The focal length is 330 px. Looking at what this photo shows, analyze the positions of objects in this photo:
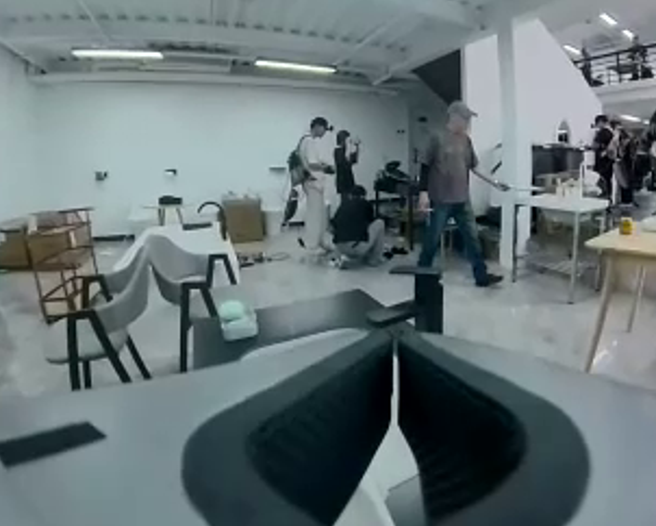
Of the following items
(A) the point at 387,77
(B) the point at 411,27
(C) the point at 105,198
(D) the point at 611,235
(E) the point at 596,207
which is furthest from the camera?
(C) the point at 105,198

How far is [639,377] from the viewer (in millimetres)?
1265

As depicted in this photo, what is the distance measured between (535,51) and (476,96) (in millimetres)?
942

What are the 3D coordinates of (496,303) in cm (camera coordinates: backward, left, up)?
(-239.1, -128.9, -36.2)

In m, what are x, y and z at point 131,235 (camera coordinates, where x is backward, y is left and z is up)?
(-5.127, 3.164, 0.313)

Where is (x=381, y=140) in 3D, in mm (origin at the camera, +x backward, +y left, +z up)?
(-5129, -848, 2022)

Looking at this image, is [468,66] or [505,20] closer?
[505,20]

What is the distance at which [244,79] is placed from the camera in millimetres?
4508

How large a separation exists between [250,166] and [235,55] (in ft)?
5.702

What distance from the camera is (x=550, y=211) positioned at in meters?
2.381

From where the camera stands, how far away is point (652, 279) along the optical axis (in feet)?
6.902

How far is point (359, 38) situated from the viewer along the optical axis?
3.687 meters

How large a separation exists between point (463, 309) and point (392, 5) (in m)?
3.122

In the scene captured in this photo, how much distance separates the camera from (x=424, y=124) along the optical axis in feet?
15.636

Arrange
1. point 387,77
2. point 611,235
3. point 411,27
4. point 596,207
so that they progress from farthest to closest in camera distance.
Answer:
point 387,77
point 411,27
point 596,207
point 611,235

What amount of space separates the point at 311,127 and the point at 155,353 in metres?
2.833

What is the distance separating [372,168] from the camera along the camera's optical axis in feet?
17.462

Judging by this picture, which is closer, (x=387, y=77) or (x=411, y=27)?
(x=411, y=27)

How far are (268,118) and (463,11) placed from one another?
3.403 meters

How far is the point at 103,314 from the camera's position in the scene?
1.212 metres

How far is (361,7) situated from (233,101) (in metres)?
2.697

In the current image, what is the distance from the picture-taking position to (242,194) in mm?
5194

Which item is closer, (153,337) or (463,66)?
(153,337)
